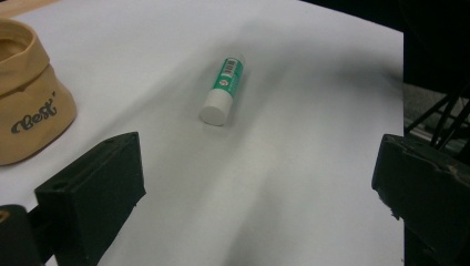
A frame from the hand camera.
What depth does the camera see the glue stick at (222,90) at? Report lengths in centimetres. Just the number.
23.1

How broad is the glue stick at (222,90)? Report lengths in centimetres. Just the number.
2.4

